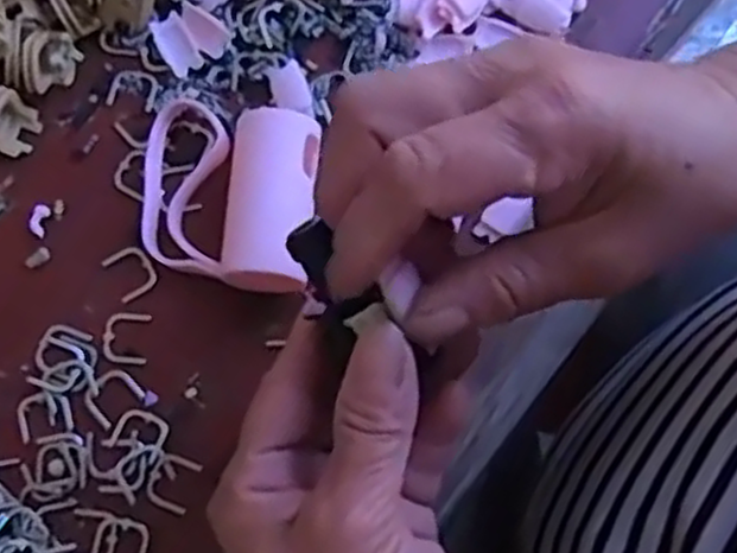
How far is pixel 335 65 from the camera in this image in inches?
13.83

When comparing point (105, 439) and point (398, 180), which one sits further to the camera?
point (105, 439)

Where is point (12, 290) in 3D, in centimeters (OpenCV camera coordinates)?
(-13.3, 0.5, 32.0)

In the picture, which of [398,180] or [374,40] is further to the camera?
[374,40]

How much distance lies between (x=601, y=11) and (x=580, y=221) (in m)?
0.179

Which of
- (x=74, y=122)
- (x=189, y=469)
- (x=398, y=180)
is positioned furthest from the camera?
(x=74, y=122)

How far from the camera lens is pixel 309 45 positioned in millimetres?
351

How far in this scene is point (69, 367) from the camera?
12.36 inches

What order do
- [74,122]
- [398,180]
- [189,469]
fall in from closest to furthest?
[398,180] → [189,469] → [74,122]

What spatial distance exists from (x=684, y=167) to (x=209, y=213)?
18.2 cm

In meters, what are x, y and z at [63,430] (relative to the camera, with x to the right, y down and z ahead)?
(-0.110, 0.055, 0.310)

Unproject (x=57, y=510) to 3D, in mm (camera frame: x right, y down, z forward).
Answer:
(-109, 82, 301)

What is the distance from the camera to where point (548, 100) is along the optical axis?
7.68 inches

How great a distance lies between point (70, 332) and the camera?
0.318 meters

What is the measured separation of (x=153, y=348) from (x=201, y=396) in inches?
1.00

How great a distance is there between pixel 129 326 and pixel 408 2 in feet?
0.551

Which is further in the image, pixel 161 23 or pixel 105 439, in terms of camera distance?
pixel 161 23

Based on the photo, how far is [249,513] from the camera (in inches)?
9.02

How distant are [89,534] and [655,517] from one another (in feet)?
0.639

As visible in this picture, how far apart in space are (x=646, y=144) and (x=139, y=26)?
21.9 cm

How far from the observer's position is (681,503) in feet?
0.987

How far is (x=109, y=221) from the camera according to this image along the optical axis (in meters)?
0.330

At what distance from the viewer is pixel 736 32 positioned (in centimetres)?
34.6
